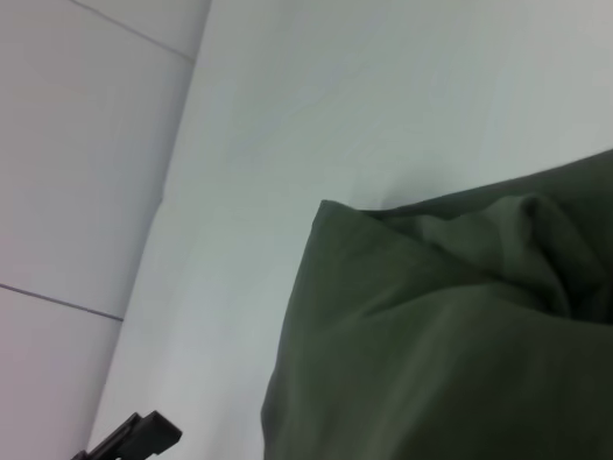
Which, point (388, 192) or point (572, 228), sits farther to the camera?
point (388, 192)

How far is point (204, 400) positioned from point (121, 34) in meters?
0.595

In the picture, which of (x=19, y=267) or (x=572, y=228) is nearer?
(x=572, y=228)

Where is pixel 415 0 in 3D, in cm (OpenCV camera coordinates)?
(7.9, -16.7, 51.2)

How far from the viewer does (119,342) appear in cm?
86.9

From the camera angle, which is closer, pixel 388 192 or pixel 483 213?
pixel 483 213

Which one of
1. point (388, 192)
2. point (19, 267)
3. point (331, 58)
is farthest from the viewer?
point (19, 267)

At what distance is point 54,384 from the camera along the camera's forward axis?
0.858m

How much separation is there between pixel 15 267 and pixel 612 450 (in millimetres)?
764

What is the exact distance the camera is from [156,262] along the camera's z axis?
0.849 meters

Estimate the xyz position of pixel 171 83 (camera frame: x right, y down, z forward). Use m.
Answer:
(-0.194, -0.212, 1.019)

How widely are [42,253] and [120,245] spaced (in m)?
0.098

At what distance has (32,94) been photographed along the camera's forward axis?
0.905 m

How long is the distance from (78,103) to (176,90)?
14.4cm

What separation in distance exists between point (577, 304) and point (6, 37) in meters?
0.823

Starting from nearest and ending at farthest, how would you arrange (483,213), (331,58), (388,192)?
(483,213), (388,192), (331,58)

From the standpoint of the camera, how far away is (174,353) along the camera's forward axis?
0.700 meters

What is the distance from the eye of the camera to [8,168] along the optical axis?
2.867ft

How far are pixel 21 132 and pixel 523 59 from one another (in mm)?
692

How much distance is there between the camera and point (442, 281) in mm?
325

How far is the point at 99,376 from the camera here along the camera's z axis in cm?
88.7

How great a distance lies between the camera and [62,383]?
863mm

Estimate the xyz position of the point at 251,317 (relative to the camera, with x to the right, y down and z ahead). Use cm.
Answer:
(-4.5, 7.1, 57.4)
